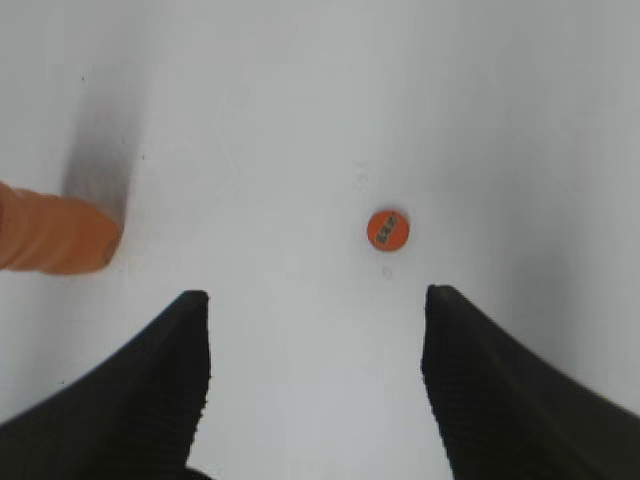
<question>Is the orange cap at (387, 230) too broad to fit between fingers with a 1.3 centimetres opening?
[A] Yes
[B] No</question>
<answer>[A]</answer>
<question>The orange cap at (387, 230) is the destination. Which way should the bottle be pushed: left or right?
[A] right
[B] left</question>
<answer>[A]</answer>
